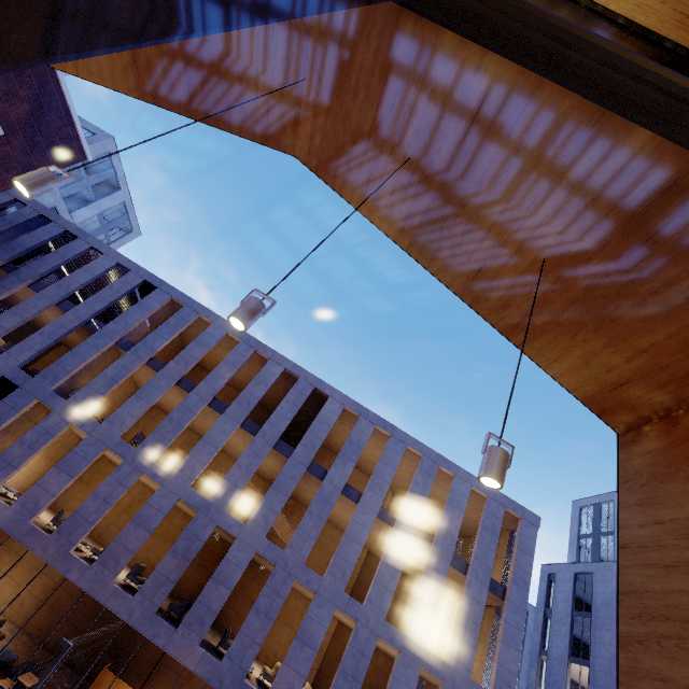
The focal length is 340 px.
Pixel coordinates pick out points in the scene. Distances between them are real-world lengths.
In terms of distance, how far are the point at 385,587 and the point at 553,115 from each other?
17.3 metres

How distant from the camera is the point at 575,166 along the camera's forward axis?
10.8 ft

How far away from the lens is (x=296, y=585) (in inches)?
653

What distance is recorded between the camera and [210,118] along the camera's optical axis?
5684mm

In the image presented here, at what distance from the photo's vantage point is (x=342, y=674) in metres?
13.0

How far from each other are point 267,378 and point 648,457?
16987mm

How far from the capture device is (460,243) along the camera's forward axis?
4.53 metres

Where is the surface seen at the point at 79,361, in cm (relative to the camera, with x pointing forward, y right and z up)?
(1692, -1304, -82)

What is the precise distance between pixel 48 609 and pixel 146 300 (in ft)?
52.8

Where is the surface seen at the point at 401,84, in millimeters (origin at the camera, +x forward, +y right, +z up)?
(4070, 668, 3072)

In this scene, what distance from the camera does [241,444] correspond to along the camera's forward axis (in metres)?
19.5

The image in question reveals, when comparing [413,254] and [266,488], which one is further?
[266,488]

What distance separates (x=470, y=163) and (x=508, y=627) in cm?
1939

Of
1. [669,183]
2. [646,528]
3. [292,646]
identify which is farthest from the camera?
[292,646]

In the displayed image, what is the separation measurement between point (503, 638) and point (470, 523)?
6969 millimetres

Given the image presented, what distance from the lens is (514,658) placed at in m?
14.7

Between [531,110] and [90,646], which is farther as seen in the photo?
[90,646]

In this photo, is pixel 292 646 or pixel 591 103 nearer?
pixel 591 103

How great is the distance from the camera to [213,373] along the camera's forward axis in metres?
18.3

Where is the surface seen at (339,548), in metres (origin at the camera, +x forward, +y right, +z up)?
(15.31, -0.22, -9.07)

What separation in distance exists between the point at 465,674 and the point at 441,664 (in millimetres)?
1079

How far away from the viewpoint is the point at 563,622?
89.0 ft

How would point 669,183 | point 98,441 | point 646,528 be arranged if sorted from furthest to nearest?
point 98,441 > point 646,528 > point 669,183
